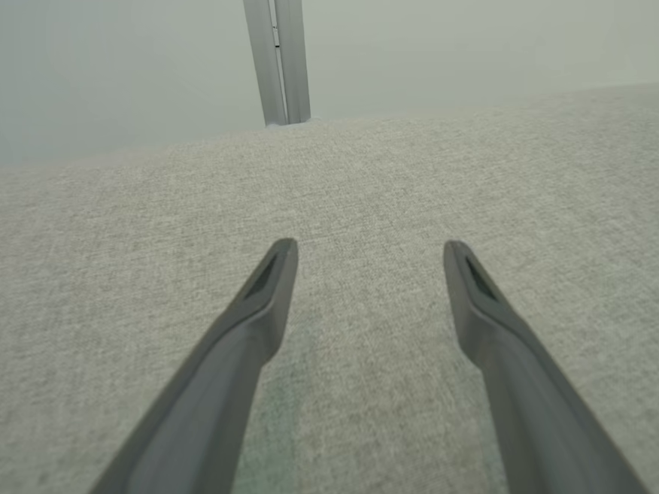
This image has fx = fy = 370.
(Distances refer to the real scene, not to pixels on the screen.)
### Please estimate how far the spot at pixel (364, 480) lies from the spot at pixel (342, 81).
approx 0.583 m

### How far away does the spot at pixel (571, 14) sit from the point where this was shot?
Close to 0.606 m.

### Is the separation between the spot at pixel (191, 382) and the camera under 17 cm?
yes

